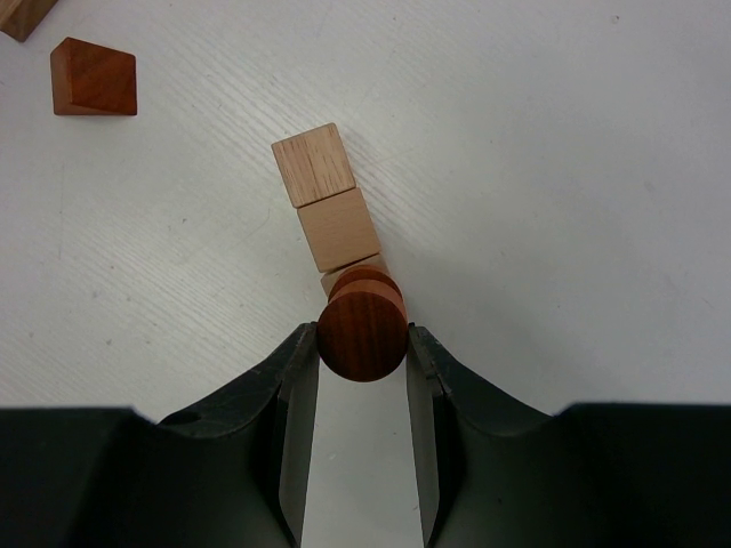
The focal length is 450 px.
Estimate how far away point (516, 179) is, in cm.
22.6
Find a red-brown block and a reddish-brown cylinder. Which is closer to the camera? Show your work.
Red-brown block: at (94, 78), depth ≈ 20.6 cm
Reddish-brown cylinder: at (362, 320), depth ≈ 13.9 cm
Comparison: 13.9 < 20.6
Closer to the camera: reddish-brown cylinder
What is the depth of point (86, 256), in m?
0.225
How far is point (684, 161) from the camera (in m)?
0.227
